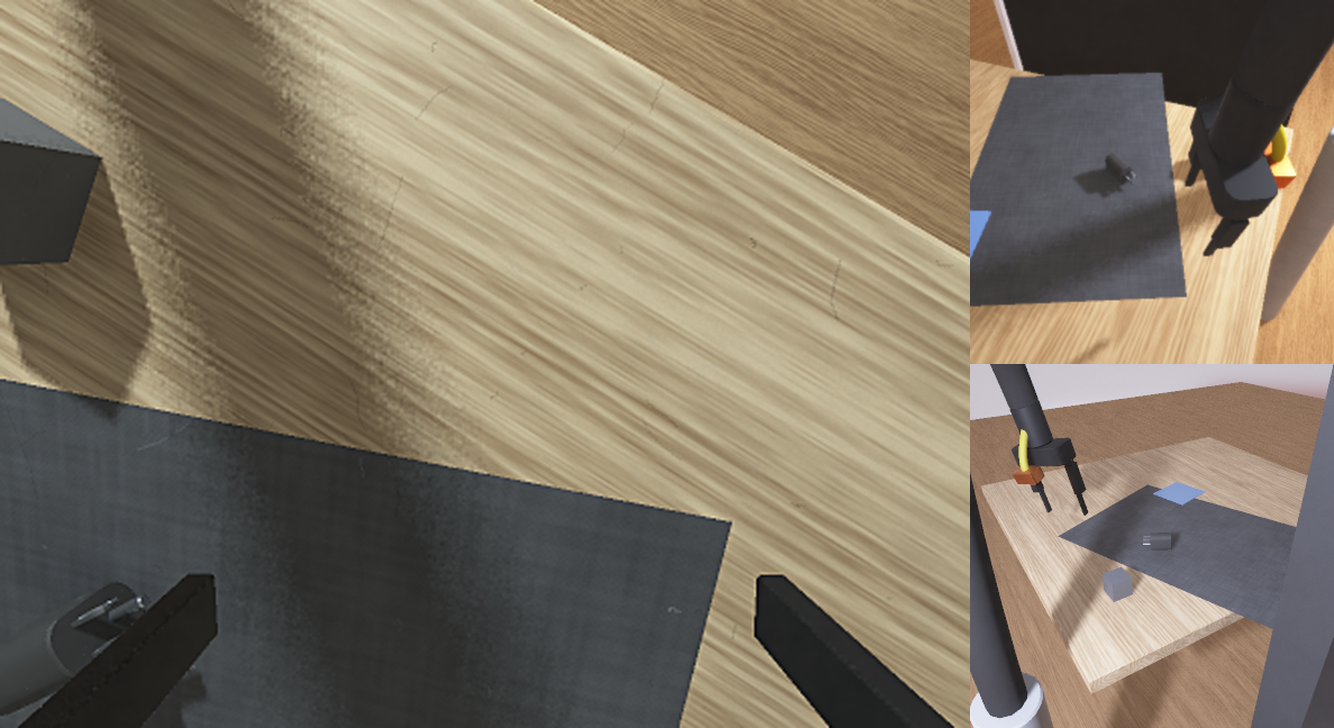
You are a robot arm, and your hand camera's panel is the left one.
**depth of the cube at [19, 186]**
0.168 metres.

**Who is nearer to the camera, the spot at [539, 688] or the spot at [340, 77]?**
The spot at [340, 77].

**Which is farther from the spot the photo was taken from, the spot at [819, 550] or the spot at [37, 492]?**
The spot at [37, 492].

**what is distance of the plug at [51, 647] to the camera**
0.190 metres.

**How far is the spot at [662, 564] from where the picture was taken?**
0.185 metres.

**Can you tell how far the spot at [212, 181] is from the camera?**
0.184 metres.

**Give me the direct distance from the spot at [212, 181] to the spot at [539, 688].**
0.201 metres.

